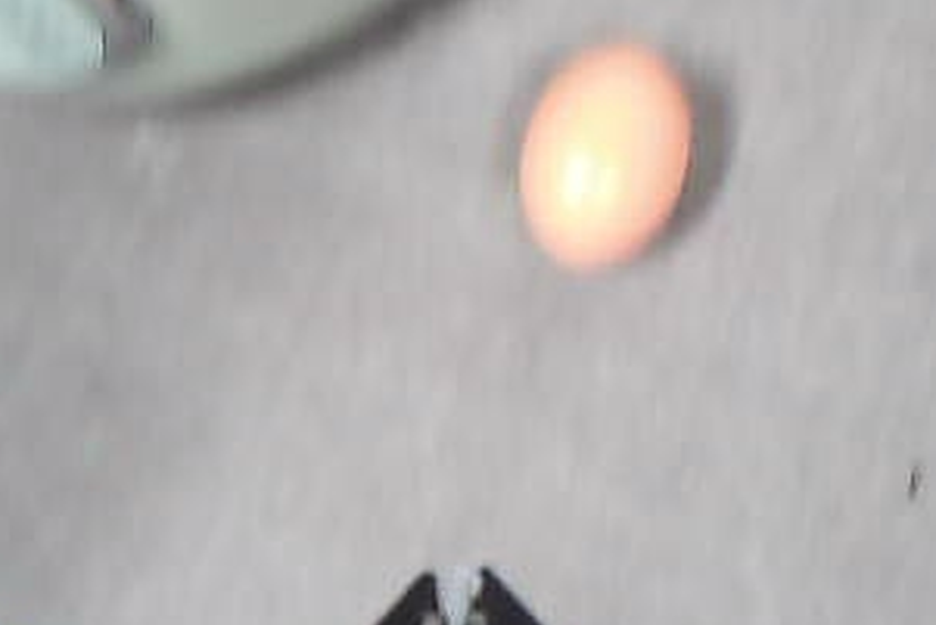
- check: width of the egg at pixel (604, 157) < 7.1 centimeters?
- Yes
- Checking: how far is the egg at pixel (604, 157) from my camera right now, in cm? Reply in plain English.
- The egg at pixel (604, 157) is at a depth of 34.9 centimeters.
